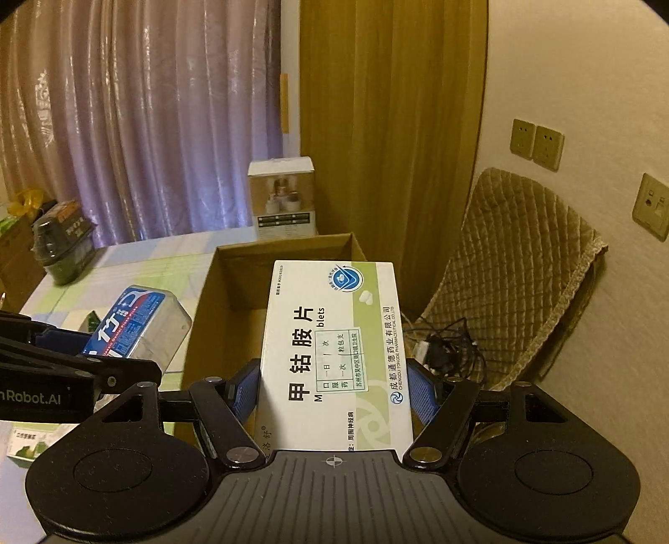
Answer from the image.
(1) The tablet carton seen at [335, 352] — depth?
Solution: About 13.7 cm.
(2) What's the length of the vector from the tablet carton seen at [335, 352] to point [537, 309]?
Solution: About 59.1 cm.
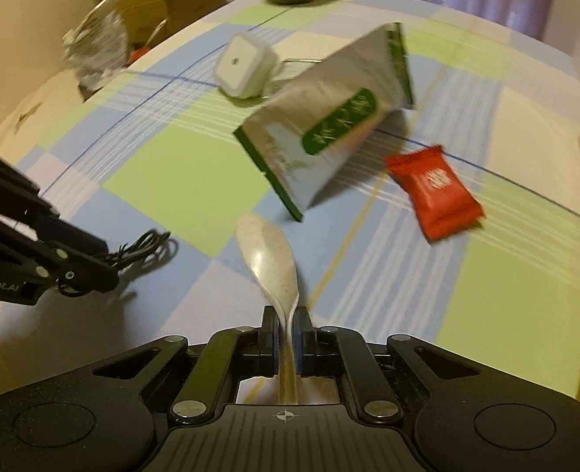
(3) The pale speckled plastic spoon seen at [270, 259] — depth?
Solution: About 14.4 cm.
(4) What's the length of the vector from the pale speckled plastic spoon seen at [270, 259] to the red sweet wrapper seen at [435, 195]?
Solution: About 13.0 cm.
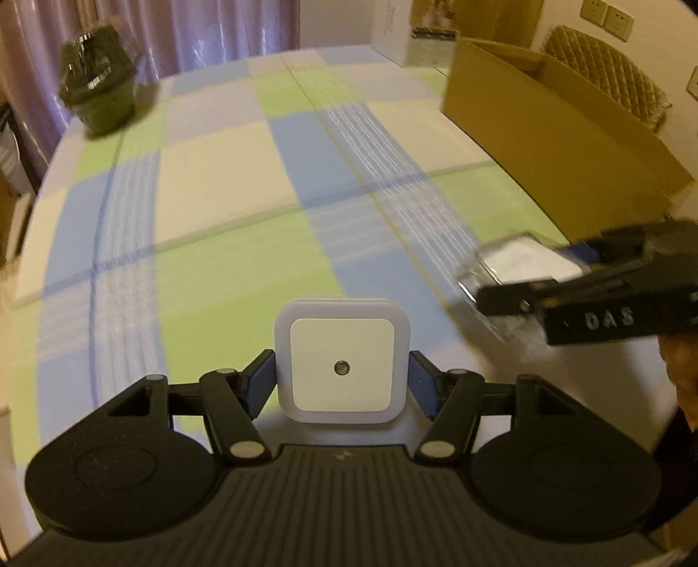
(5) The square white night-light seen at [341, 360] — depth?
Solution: About 14.5 cm.
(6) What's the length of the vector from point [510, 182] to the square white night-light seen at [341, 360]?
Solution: About 33.4 cm.
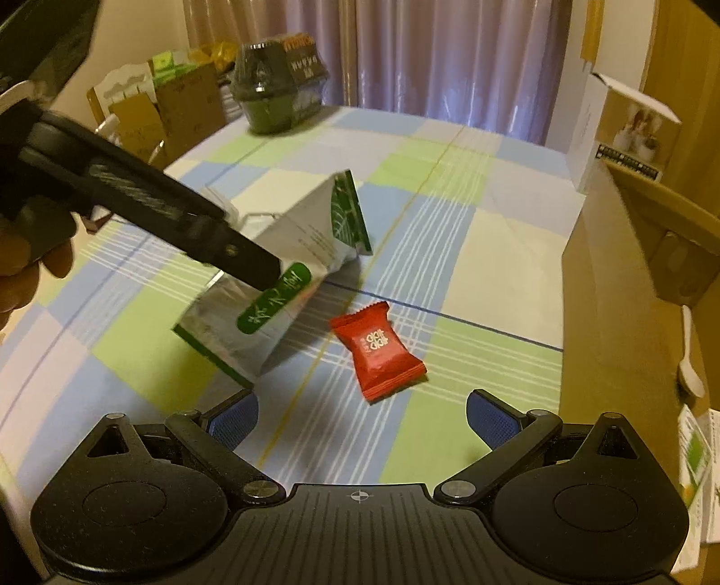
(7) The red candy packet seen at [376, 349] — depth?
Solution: About 24.1 cm.
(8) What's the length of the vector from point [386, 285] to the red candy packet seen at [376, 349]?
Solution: About 8.2 cm.
